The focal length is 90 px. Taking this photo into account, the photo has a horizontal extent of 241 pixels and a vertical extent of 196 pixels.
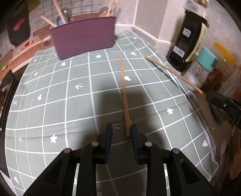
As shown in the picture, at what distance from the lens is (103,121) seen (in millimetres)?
131

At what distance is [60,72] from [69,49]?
7.4 cm

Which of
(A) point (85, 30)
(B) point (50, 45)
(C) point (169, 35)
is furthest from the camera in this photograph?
(B) point (50, 45)

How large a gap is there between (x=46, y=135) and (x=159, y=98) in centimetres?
20.6

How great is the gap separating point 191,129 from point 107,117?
154 millimetres

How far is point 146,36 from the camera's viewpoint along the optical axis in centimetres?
24.5

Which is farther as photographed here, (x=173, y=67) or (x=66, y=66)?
(x=173, y=67)

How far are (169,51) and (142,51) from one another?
0.326 ft

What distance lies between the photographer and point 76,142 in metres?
0.108

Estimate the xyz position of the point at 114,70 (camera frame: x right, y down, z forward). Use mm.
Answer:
(-13, -69, 196)

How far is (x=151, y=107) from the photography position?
0.494ft

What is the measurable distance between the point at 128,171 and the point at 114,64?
0.209 meters

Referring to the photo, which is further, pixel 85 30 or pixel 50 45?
pixel 50 45

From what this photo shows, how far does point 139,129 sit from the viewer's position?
129 mm

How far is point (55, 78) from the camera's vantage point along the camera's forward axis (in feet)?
0.564

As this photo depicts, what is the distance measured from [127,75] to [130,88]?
38mm

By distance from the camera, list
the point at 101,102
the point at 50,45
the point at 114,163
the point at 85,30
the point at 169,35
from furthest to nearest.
the point at 50,45, the point at 169,35, the point at 85,30, the point at 101,102, the point at 114,163

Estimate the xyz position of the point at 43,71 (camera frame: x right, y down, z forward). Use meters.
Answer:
(-0.213, -0.083, 0.182)

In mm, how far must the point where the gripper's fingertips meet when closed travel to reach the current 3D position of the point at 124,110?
26

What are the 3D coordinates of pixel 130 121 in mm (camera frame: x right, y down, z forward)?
(15, 29, 135)

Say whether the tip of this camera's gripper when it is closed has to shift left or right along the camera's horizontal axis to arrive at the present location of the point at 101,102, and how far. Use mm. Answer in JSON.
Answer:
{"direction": "left", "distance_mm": 30}

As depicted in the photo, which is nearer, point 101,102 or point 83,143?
point 83,143

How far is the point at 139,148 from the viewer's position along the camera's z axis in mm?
76

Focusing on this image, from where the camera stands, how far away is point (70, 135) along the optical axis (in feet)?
0.369

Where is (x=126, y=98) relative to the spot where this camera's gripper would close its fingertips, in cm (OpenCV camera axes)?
(1.0, -3.9, 2.6)

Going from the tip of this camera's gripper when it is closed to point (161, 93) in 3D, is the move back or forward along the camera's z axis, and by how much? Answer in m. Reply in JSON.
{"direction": "forward", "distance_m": 0.038}

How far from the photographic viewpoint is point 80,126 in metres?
0.123
